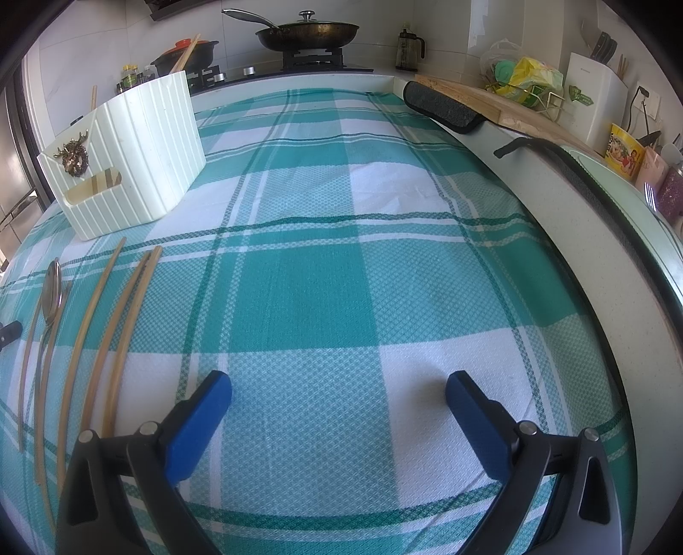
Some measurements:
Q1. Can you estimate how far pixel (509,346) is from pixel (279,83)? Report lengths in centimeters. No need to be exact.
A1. Roughly 64cm in a straight line.

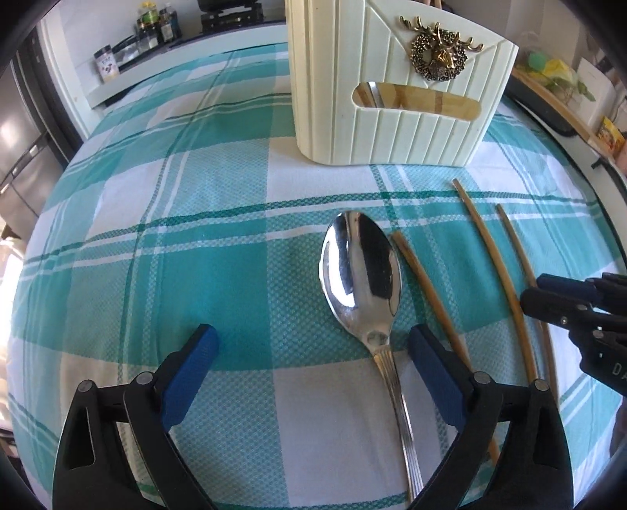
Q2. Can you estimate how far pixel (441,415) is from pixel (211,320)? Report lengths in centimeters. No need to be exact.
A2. Roughly 11cm in a straight line.

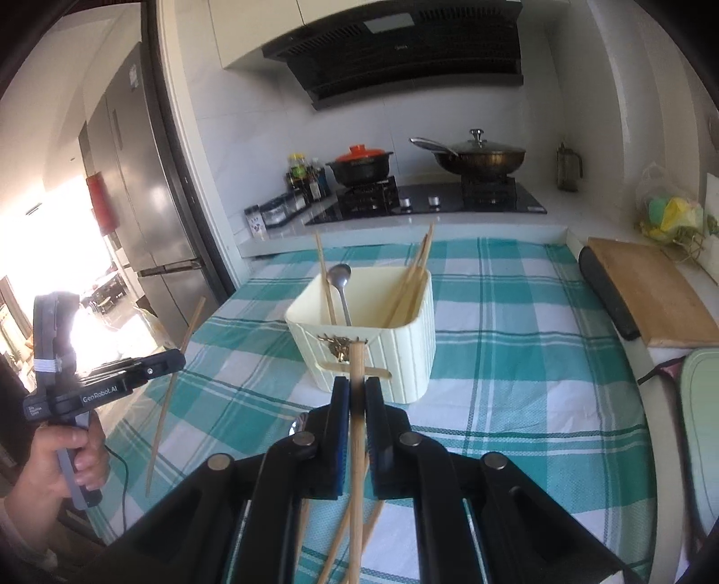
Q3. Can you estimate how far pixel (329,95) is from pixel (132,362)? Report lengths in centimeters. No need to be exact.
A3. Roughly 120cm in a straight line.

